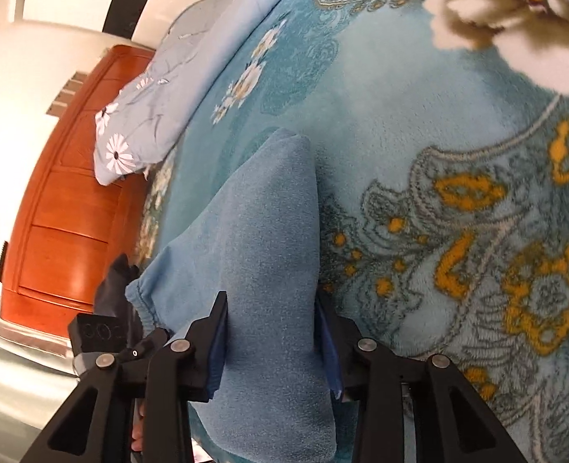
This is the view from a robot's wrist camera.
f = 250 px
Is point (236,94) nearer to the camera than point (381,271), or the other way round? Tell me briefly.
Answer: That would be point (381,271).
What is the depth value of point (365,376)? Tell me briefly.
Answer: Estimated at 6.5 cm.
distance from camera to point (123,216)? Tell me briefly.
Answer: Maybe 90.7 cm.
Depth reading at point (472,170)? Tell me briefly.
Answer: Roughly 7.3 cm.
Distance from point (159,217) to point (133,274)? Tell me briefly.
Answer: approx 21.0 cm
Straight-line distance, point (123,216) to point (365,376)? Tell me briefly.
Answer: That's roughly 109.6 cm.
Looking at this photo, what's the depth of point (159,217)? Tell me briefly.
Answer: I'd estimate 62.1 cm.
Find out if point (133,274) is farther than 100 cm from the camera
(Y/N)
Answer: N
